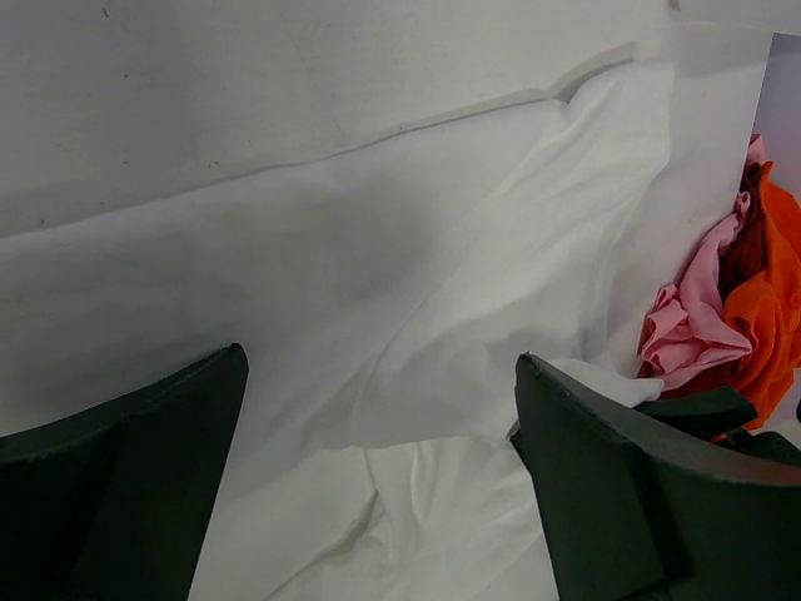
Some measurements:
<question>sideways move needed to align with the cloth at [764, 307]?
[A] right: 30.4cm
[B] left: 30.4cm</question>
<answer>[A]</answer>
